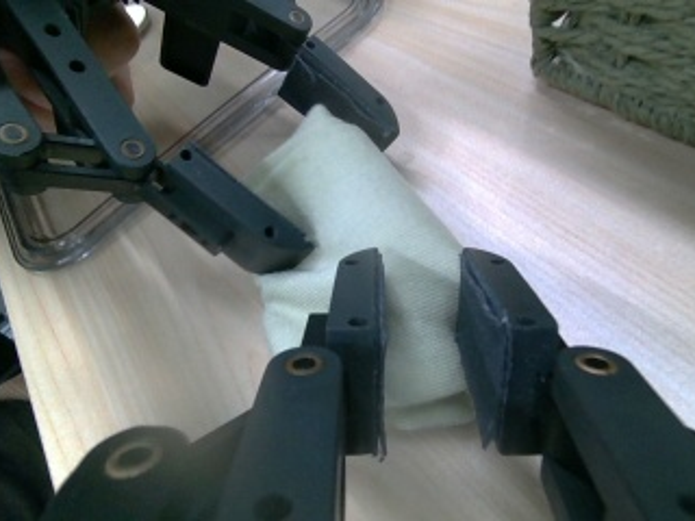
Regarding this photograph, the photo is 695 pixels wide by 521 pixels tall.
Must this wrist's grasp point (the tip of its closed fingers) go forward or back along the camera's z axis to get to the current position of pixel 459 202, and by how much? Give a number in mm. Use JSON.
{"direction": "forward", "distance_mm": 32}

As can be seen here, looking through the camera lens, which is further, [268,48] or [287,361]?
[268,48]

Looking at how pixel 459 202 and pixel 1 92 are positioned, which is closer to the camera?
pixel 1 92

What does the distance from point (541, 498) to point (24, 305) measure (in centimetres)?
19.7

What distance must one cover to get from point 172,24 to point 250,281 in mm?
88

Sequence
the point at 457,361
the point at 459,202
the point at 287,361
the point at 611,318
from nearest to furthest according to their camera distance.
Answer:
the point at 287,361
the point at 457,361
the point at 611,318
the point at 459,202

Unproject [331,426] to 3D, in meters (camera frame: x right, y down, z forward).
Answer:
(-0.002, 0.019, 0.055)

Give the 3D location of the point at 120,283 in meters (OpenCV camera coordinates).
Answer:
(-0.085, 0.009, 0.181)

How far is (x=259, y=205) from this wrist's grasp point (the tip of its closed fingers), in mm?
45

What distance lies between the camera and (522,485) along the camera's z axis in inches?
3.96

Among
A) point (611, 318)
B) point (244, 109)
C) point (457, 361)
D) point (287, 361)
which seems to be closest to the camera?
point (287, 361)

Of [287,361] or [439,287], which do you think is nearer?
[287,361]

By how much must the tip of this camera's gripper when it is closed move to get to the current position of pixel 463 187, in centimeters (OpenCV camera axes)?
(2.0, -3.1, 3.4)

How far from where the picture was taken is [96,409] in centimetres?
15.6

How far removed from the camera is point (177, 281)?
0.171 meters

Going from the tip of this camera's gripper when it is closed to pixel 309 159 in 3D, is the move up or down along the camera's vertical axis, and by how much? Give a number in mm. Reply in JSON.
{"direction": "up", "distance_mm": 33}

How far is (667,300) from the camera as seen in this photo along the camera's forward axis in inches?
4.23

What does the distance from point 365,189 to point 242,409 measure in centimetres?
7.2

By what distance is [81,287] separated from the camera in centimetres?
18.8

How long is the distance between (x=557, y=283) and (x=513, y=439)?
60mm

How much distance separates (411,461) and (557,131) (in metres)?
0.107

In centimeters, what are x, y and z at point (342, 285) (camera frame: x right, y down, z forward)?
(-0.1, 0.4, 8.1)

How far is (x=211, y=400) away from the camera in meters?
0.141

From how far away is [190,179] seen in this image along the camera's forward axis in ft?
0.375

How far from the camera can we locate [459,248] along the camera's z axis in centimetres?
9.8

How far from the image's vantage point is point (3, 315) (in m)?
1.278

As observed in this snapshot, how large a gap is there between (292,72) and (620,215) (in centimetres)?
10.7
